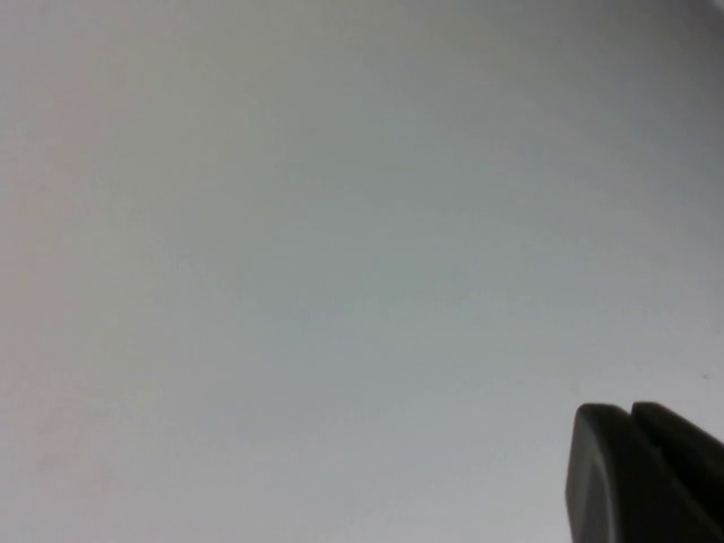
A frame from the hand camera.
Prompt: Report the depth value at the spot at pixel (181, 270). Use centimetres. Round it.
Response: about 35 cm

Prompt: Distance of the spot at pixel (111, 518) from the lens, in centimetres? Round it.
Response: about 36 cm

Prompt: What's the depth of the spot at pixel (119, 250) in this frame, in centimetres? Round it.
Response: about 34 cm

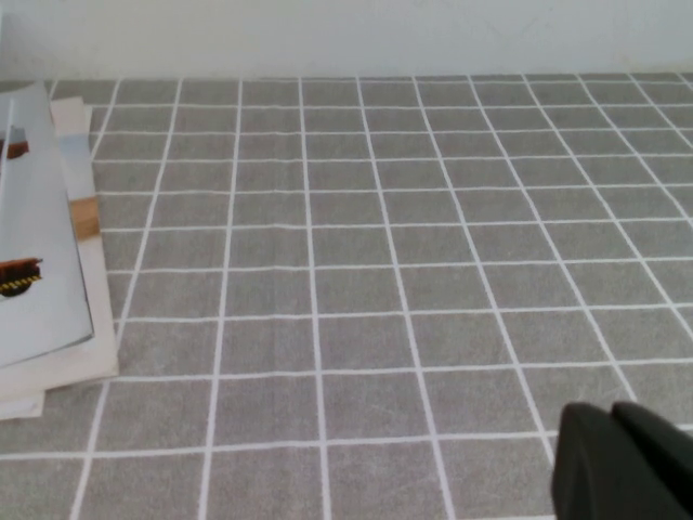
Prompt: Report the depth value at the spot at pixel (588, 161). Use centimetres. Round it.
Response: about 41 cm

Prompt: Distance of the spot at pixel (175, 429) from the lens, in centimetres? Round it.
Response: about 26 cm

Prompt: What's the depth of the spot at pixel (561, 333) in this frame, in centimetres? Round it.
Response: about 30 cm

